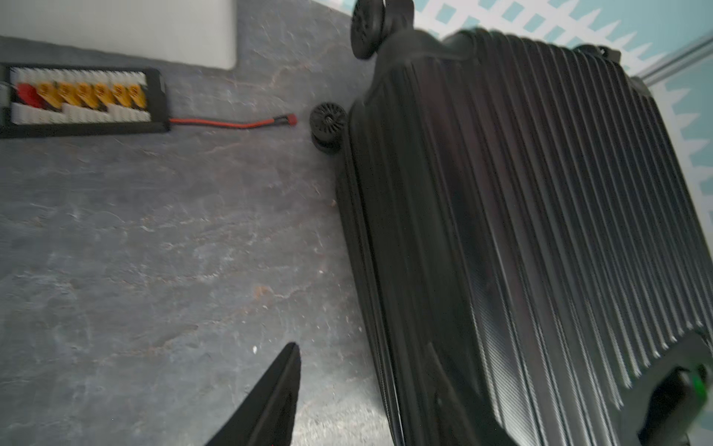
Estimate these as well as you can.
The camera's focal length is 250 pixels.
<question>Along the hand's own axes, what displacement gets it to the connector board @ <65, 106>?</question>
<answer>Left 29.7 cm, up 6.9 cm, forward 21.0 cm.</answer>
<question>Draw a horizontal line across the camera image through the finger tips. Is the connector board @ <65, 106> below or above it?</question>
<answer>Above.</answer>
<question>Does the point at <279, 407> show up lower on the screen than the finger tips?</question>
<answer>Yep.</answer>
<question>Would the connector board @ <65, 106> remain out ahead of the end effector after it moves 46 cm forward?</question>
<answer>Nope.</answer>
